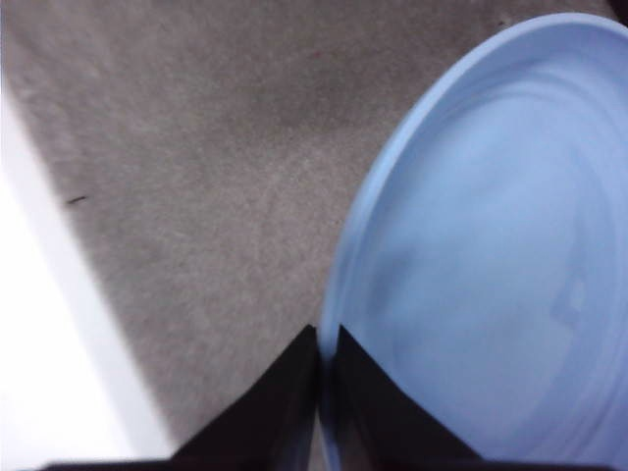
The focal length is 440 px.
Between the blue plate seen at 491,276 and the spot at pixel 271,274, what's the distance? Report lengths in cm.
10.0 cm

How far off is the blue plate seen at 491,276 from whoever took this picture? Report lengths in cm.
16.4 cm

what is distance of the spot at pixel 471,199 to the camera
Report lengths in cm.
15.6 cm

